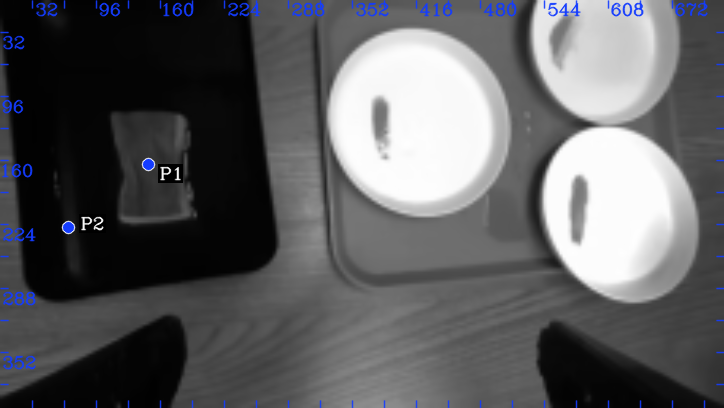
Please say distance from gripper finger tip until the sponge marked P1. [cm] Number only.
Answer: 28.0
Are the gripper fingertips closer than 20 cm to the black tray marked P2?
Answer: no
